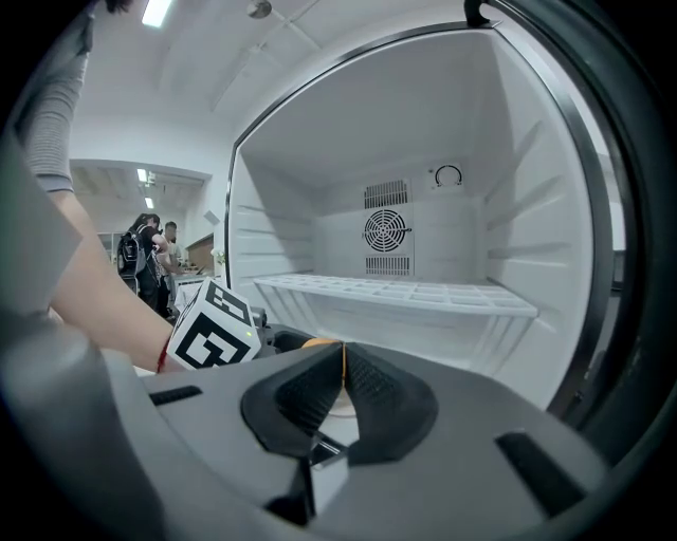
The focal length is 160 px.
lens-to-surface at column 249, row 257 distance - 10.1 in
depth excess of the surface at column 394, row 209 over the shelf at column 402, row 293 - 5.3 in
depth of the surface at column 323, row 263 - 15.3 in
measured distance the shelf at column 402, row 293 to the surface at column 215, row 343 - 6.8 in
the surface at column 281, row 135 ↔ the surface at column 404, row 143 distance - 7.6 in
